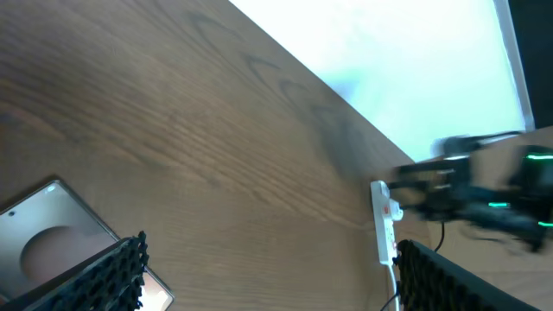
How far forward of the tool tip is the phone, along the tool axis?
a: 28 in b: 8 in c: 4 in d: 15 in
c
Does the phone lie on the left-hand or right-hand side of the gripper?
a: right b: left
b
